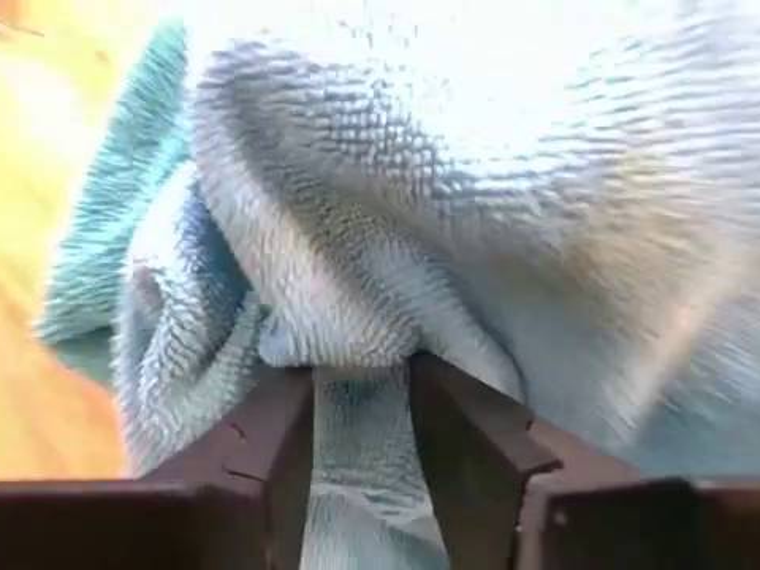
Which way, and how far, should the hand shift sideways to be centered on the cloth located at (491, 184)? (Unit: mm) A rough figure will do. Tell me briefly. Looks like 16mm right.
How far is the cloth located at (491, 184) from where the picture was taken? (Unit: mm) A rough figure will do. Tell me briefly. It's 78mm away.
